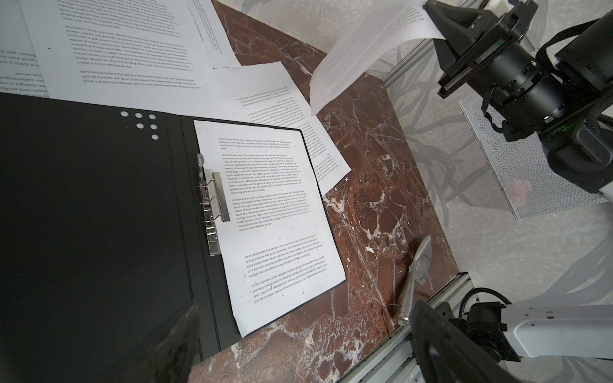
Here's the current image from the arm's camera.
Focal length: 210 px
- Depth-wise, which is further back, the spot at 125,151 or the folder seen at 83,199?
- The spot at 125,151
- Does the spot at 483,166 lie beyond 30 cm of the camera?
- Yes
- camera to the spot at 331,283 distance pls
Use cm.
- 37.9 cm
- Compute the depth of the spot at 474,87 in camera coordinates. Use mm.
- 281 mm
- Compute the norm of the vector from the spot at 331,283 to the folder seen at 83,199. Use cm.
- 35.1 cm
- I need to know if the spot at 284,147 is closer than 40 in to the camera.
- Yes
